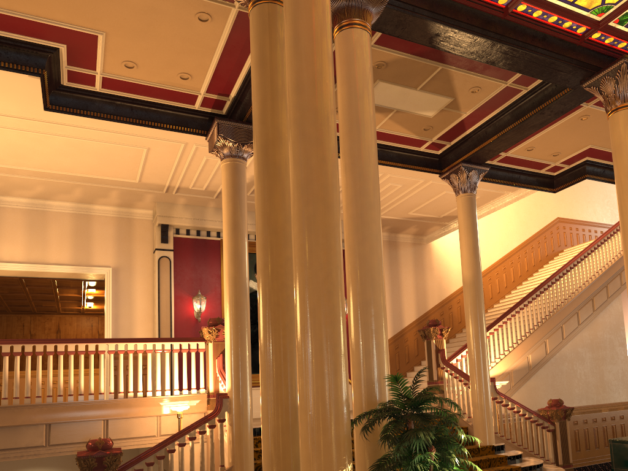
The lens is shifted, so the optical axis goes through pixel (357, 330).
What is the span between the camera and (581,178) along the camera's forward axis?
35.1ft

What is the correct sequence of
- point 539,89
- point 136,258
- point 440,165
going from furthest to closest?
point 136,258, point 440,165, point 539,89

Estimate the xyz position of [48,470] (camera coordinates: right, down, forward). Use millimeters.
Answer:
(-8553, 3927, 14938)

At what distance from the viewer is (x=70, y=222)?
11.2 m

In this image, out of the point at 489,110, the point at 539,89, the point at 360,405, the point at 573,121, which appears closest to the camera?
the point at 360,405

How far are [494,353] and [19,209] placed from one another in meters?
10.6

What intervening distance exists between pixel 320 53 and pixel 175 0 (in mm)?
2970

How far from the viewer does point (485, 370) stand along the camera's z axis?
9.23 meters

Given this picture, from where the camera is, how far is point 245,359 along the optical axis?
732 centimetres

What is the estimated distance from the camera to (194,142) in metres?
8.97

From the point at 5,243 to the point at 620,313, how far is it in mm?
13901

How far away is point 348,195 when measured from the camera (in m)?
4.81

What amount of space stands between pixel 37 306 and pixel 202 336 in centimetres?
836

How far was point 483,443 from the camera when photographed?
29.8ft

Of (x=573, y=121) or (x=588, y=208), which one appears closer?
(x=573, y=121)

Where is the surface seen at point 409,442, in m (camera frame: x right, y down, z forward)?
(0.39, 0.79, 3.75)

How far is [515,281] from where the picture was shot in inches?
664

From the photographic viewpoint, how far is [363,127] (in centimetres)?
484

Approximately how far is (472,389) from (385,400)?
16.5 ft

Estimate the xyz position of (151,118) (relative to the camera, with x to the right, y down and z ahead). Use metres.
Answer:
(-2.95, -3.01, 7.56)

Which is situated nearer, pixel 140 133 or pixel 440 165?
pixel 140 133

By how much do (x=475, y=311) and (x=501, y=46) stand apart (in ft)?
14.2

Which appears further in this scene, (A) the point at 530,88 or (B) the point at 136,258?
(B) the point at 136,258
